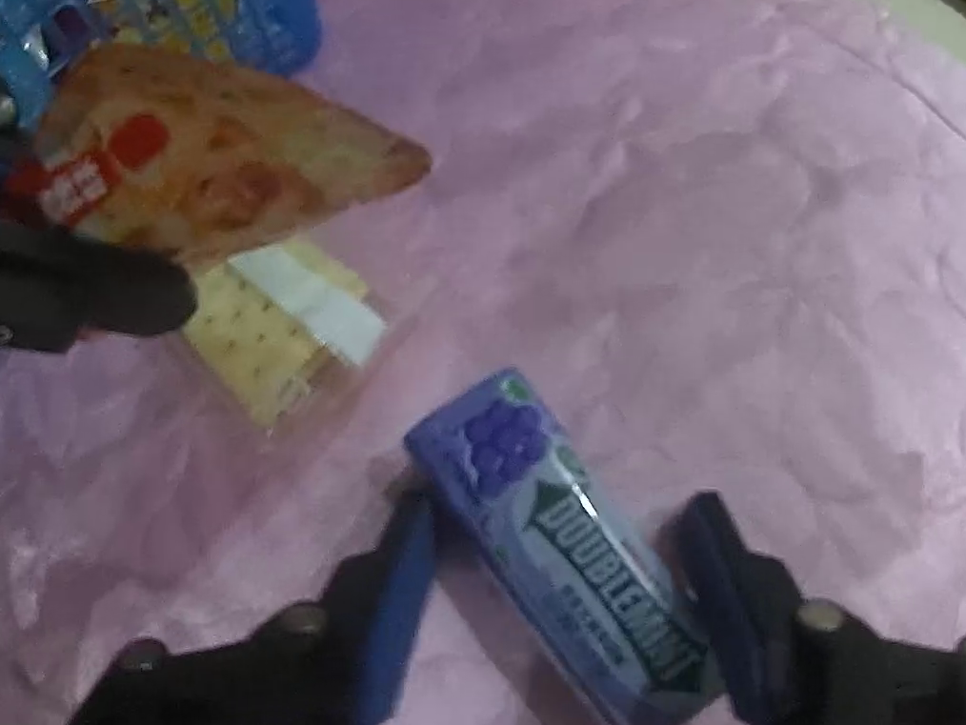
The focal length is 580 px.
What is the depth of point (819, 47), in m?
0.183
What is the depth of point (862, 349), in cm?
13.6
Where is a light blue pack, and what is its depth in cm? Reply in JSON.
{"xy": [622, 634], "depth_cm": 9.5}
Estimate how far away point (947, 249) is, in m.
0.147
